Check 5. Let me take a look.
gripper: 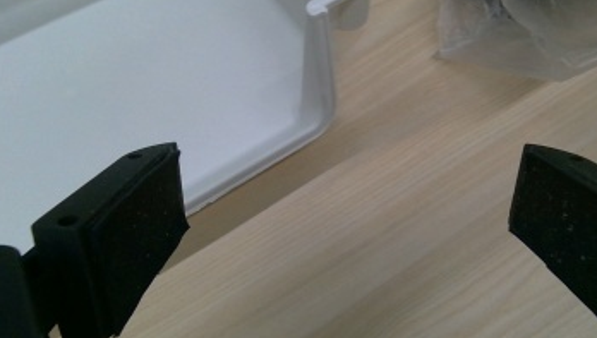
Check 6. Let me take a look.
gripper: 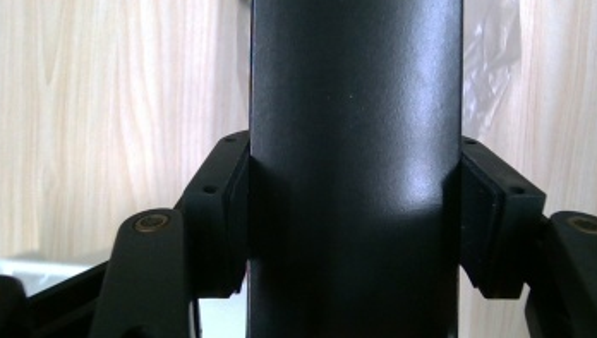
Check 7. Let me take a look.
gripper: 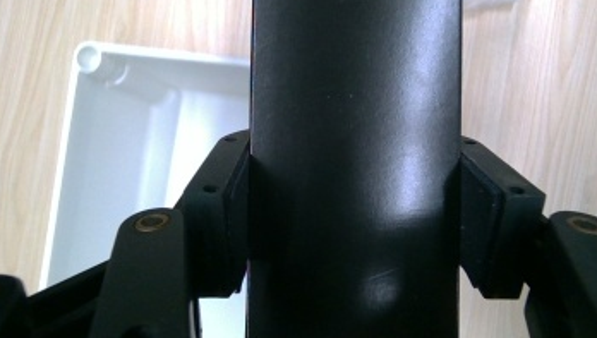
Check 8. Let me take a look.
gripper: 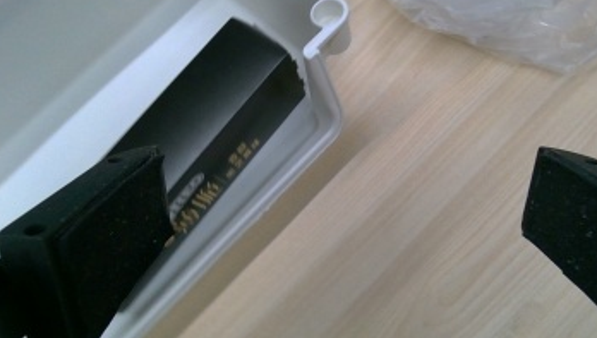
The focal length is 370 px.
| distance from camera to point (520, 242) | 21 cm |
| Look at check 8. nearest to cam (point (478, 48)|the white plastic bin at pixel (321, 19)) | the white plastic bin at pixel (321, 19) |
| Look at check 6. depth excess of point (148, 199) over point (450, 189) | 19 cm |
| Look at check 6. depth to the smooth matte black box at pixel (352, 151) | 9 cm |
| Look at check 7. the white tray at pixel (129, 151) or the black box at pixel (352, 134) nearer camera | the black box |
